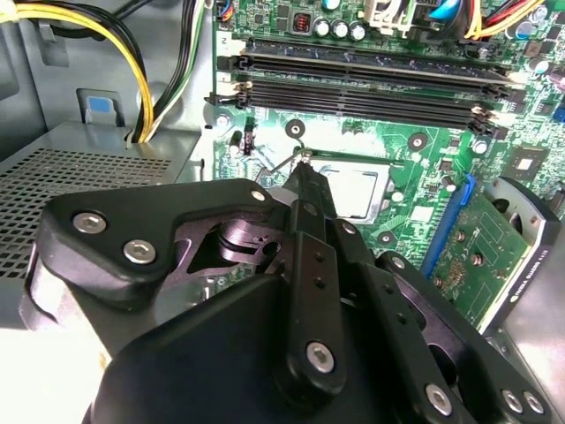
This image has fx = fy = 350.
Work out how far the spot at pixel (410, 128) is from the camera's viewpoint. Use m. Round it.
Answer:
0.21 meters
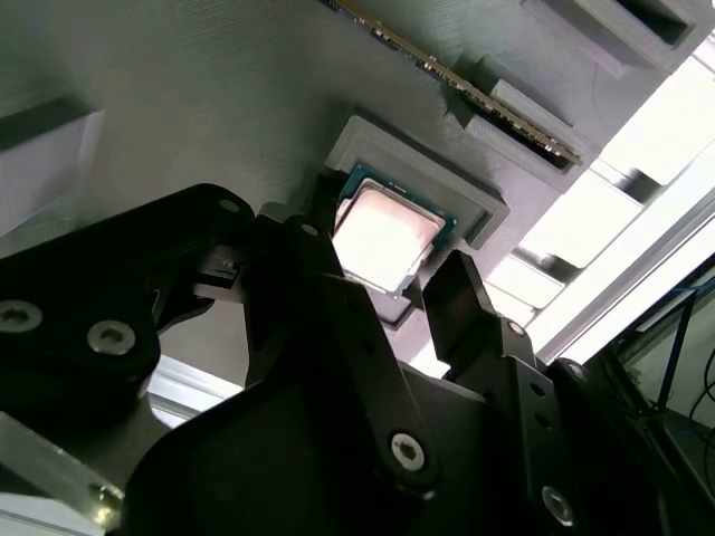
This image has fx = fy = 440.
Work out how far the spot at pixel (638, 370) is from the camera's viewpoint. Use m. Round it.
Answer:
1.16 meters
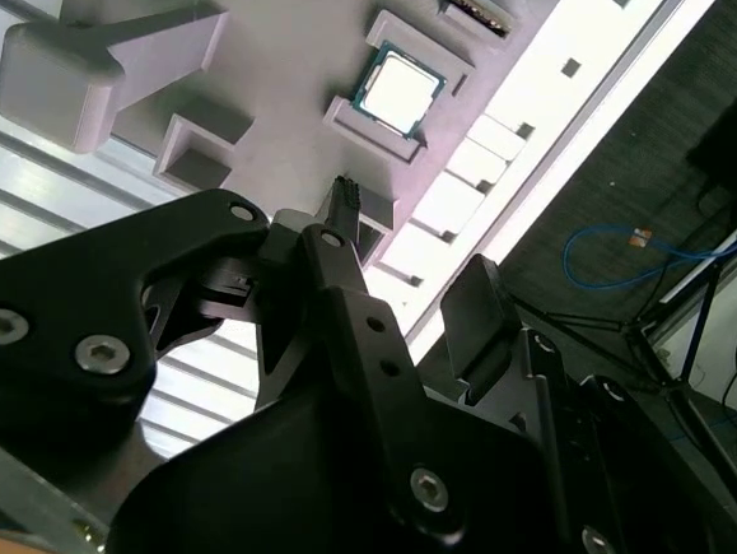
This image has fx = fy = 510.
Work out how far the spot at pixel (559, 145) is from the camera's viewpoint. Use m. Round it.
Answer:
0.30 meters
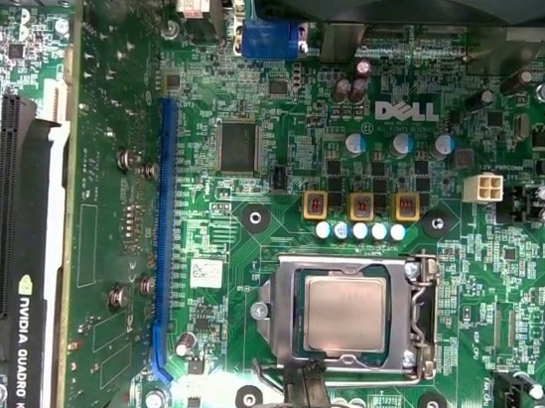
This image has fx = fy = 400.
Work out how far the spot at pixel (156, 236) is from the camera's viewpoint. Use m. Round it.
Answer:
0.15 meters
